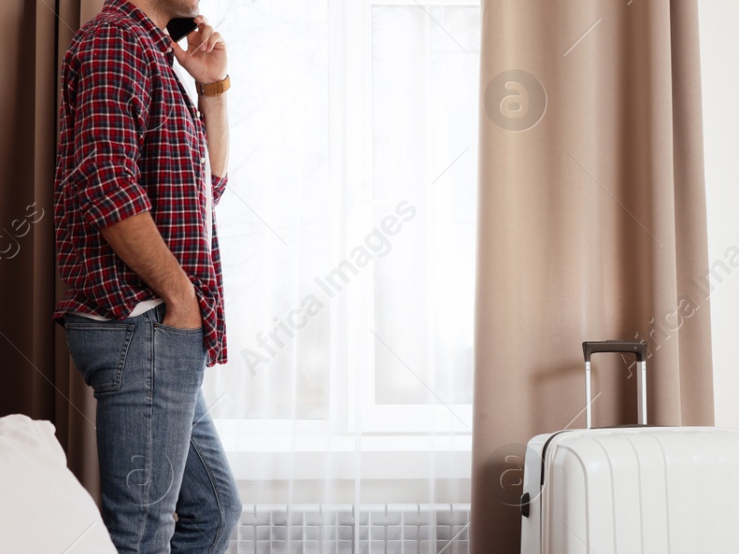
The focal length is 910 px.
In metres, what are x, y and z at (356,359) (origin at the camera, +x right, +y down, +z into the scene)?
(-0.04, 0.22, 2.40)

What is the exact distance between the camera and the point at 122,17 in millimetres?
1821

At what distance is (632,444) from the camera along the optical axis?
2.05 meters

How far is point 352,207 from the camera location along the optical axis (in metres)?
2.41

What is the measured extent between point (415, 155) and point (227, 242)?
1.80 feet

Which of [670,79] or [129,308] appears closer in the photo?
[129,308]

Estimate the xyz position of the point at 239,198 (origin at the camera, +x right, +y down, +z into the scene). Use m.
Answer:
(-0.34, -0.21, 2.39)

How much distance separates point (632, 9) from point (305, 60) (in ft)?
2.90

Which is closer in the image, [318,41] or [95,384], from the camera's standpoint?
[95,384]

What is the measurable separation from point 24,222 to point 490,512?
140 centimetres

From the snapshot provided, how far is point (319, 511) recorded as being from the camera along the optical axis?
2358mm

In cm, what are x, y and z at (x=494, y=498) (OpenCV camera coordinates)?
(32, 57, 233)

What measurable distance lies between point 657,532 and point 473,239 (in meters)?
0.87

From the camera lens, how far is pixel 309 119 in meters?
2.41

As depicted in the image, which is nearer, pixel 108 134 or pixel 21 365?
pixel 108 134

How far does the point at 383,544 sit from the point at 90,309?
41.7 inches

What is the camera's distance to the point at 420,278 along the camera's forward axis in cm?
240

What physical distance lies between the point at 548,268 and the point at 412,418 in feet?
1.74

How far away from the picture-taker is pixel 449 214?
7.99 feet

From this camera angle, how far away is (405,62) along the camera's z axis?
2.45 m

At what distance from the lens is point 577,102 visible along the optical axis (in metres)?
2.42
